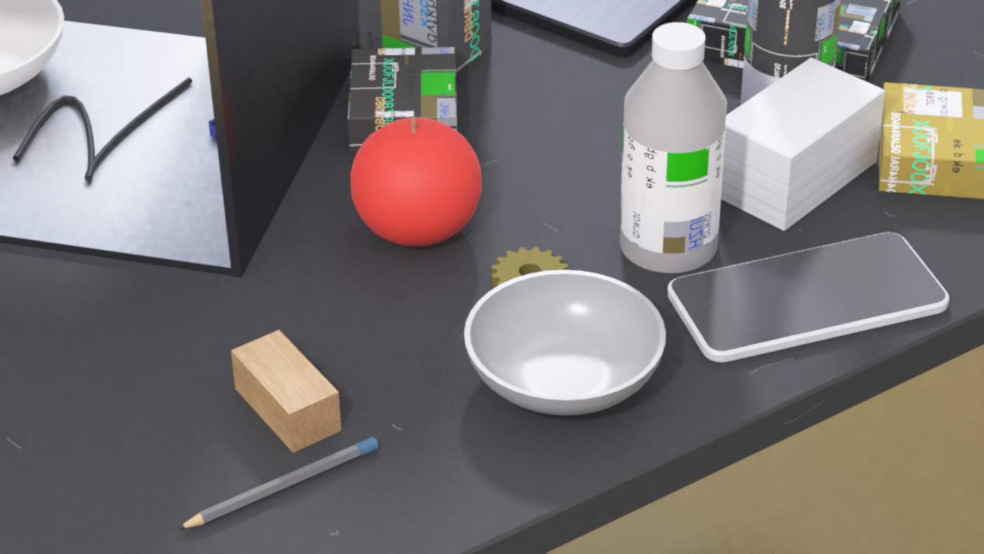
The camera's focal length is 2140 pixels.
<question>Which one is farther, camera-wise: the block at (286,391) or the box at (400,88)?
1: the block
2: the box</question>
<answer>2</answer>
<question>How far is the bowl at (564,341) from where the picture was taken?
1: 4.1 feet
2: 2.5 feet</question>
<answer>1</answer>
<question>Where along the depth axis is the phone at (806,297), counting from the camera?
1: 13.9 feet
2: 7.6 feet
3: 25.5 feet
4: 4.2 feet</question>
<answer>4</answer>
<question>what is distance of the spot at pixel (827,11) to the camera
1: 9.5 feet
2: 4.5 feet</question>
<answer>2</answer>
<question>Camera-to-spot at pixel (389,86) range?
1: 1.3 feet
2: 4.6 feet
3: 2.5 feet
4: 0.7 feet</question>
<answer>2</answer>
